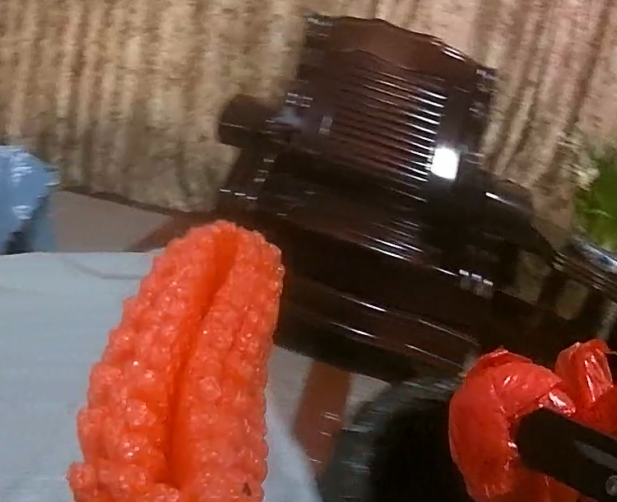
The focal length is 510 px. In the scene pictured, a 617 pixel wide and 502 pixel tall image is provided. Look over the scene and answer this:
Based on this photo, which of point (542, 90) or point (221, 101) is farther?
point (221, 101)

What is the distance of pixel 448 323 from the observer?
1.28 metres

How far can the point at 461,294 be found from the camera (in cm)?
126.2

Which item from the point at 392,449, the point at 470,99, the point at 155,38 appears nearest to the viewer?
the point at 392,449

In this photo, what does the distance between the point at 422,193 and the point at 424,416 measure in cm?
142.8

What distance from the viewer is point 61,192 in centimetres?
209.6

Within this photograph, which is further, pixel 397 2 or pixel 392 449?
pixel 397 2

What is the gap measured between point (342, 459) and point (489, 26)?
6.378 feet

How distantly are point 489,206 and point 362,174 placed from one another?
638 mm

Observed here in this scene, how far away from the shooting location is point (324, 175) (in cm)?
176.7

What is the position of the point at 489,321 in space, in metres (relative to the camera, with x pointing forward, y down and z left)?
(1.718, 0.215, -0.656)

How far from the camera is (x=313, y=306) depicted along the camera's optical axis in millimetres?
1320

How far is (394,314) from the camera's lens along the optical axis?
1289 millimetres

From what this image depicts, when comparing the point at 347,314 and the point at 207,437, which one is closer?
the point at 207,437

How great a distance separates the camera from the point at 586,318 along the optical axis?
2.01 metres

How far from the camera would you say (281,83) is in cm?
193.8

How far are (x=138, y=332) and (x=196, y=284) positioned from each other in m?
0.02

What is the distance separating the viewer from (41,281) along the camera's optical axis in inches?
15.83

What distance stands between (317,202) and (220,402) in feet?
4.77

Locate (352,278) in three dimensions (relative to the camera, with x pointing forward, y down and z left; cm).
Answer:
(129.2, 6.7, -11.3)

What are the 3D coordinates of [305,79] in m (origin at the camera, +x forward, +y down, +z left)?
(1.740, -0.613, -0.018)

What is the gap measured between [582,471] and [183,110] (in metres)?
2.12

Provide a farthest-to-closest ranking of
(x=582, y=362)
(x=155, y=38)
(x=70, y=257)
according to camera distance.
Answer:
(x=155, y=38) → (x=70, y=257) → (x=582, y=362)
